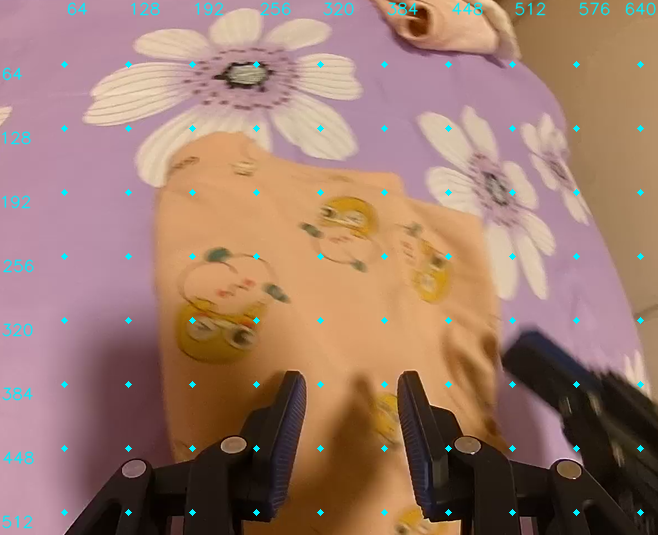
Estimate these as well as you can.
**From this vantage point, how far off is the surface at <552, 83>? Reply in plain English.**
Around 90.0 cm.

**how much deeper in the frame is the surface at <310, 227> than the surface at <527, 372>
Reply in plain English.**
Estimated 5.4 cm.

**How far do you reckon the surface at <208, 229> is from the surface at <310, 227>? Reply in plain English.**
That's roughly 5.4 cm.

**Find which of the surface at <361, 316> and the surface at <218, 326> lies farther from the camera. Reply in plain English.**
It's the surface at <361, 316>.

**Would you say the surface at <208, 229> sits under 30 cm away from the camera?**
yes

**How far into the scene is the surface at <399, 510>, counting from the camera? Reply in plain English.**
It's roughly 12.8 cm from the lens.

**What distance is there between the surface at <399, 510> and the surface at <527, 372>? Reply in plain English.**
It comes to 8.8 cm.

